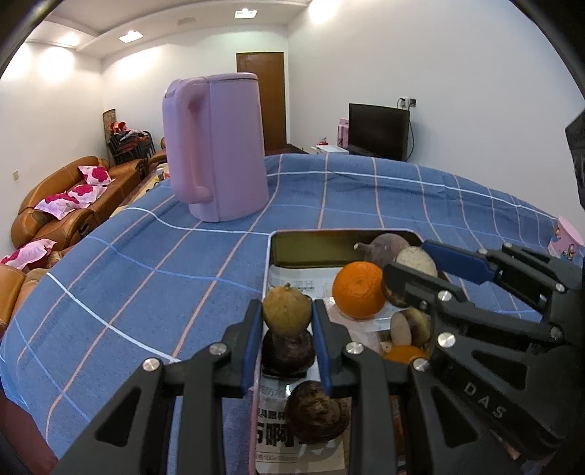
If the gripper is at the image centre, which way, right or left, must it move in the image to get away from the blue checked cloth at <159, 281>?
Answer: Right
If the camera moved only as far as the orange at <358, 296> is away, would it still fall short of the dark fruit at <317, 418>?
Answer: No
